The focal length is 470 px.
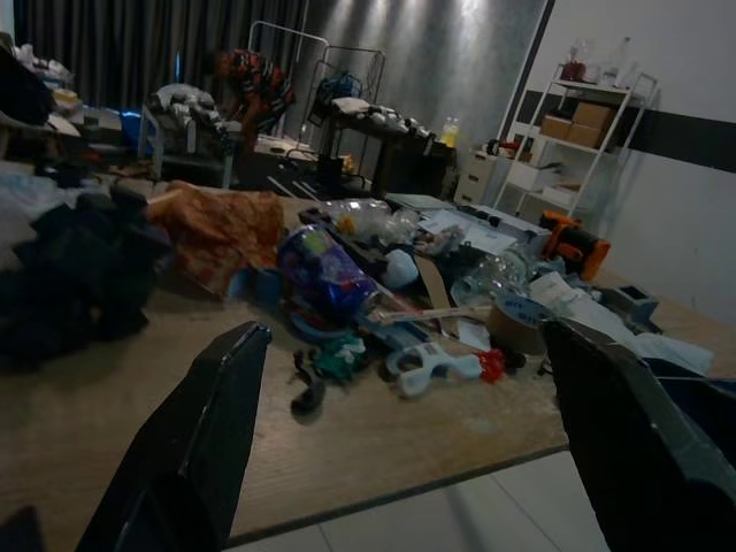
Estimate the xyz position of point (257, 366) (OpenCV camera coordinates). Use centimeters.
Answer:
(-2.5, 2.0, 9.8)

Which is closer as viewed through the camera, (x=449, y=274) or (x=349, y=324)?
(x=349, y=324)

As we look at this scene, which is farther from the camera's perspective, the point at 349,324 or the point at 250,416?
the point at 349,324

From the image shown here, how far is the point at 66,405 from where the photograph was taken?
0.993ft

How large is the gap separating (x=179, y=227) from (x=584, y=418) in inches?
18.28

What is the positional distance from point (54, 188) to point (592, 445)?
67.5cm

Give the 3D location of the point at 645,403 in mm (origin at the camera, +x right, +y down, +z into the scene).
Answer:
(42, 21, 72)

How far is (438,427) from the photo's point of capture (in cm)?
38.0

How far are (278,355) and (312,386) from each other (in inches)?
2.33

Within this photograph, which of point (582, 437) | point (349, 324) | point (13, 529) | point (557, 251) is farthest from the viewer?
point (557, 251)

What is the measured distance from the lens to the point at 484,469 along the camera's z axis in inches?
13.85

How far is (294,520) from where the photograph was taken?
0.269 metres

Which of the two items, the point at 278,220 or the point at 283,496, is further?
the point at 278,220

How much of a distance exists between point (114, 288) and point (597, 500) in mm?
365

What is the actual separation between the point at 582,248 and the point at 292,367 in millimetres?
716

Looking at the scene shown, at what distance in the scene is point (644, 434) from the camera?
0.231 ft

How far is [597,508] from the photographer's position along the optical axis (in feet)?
0.270

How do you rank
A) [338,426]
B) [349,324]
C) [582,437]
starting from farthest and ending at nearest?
[349,324] > [338,426] > [582,437]

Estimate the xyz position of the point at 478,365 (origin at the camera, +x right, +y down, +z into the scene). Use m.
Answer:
(0.104, 0.095, 0.467)

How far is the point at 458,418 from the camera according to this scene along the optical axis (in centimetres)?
39.7

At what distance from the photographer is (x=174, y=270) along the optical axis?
50.5 cm

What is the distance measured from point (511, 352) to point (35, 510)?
1.424 feet

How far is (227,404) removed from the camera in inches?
3.19
